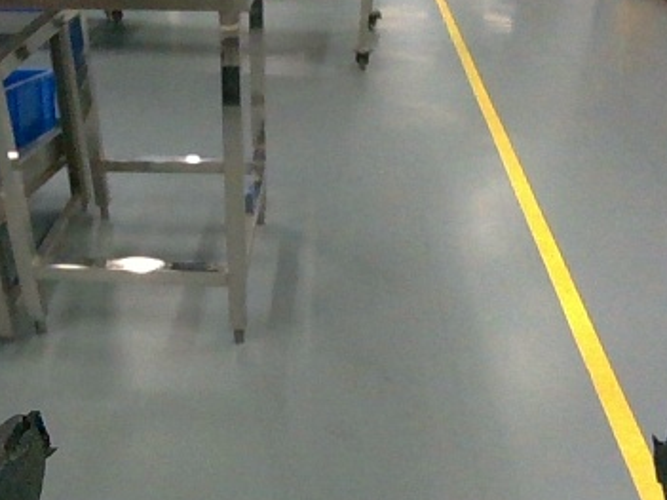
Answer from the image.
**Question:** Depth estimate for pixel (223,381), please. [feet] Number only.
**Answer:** 5.3

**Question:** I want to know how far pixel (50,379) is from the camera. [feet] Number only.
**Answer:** 5.2

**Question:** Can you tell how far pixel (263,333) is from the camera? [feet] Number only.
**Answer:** 5.8

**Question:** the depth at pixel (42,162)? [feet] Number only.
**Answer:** 6.6

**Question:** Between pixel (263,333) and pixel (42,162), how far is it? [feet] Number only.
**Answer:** 2.6

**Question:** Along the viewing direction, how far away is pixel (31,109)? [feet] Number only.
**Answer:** 6.7

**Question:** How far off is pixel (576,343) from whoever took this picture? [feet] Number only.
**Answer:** 5.9

